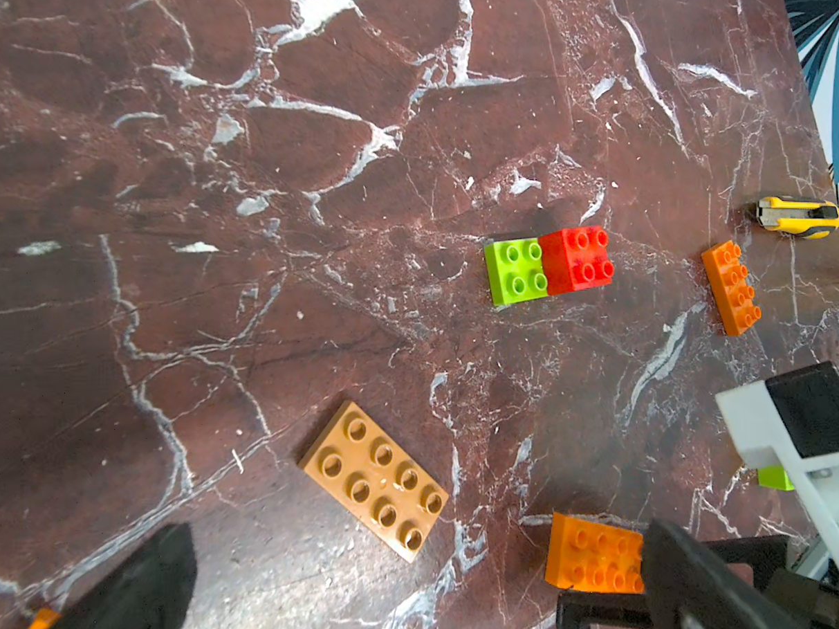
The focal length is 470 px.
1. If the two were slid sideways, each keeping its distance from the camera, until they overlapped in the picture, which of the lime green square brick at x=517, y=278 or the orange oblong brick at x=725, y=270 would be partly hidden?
the orange oblong brick
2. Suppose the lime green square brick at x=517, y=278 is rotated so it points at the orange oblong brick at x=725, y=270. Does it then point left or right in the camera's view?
right
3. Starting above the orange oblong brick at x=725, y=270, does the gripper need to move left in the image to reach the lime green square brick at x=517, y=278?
yes
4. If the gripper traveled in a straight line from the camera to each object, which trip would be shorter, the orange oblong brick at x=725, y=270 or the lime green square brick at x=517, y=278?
the lime green square brick
